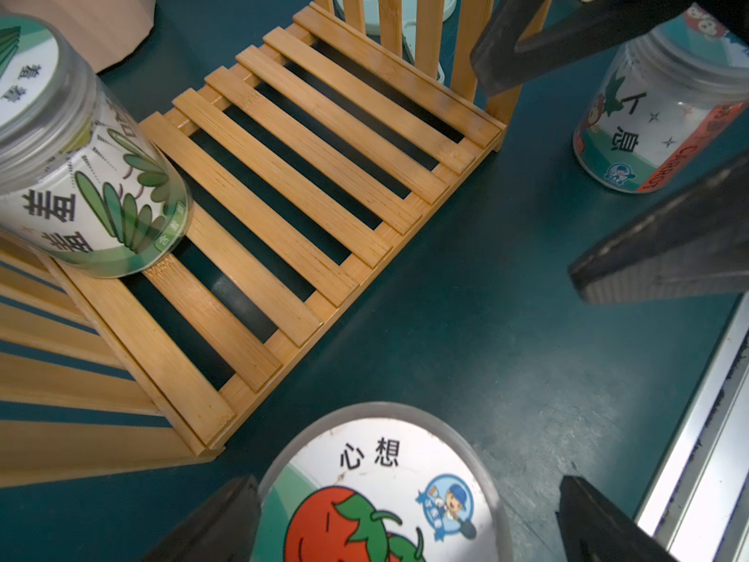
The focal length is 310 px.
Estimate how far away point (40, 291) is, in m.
0.170
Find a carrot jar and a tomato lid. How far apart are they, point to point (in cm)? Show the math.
Carrot jar: pixel (656, 116), depth ≈ 18.2 cm
Tomato lid: pixel (378, 491), depth ≈ 9.2 cm
Offset in the image plane ≈ 21.6 cm
Depth offset = 18.2 − 9.2 = 9.0 cm
Distance = √(offset in the image plane² + depth offset²) = √(21.6² + 9.0²) = 23.4 cm
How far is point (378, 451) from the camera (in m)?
0.096
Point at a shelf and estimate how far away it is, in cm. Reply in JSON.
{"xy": [304, 160], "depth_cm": 23.9}
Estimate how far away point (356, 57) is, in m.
0.260
